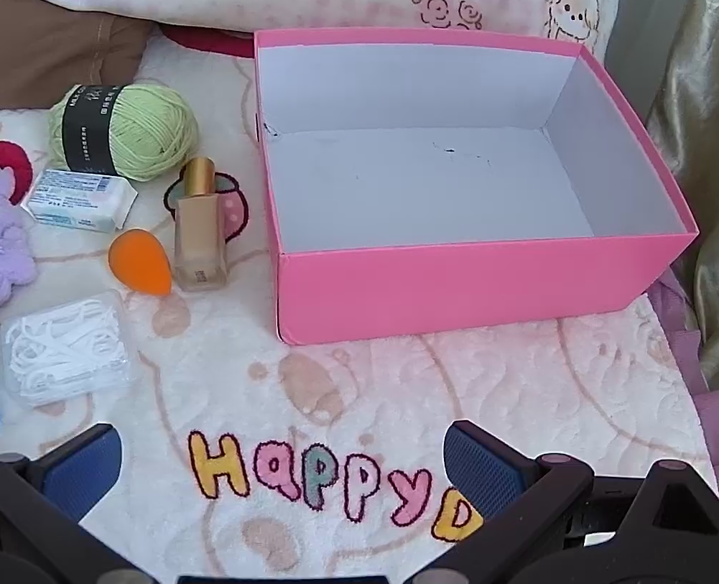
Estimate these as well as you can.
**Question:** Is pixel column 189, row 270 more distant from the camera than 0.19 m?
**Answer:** yep

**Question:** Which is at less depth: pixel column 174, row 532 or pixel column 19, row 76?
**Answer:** pixel column 174, row 532

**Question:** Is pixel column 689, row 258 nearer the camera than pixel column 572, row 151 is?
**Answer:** nope

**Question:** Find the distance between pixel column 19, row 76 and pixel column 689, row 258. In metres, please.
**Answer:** 0.917 m

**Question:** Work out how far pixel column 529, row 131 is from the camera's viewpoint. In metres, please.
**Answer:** 0.496 m

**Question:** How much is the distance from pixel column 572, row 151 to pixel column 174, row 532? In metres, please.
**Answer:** 0.446 m

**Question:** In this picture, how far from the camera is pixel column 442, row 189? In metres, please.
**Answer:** 0.439 m

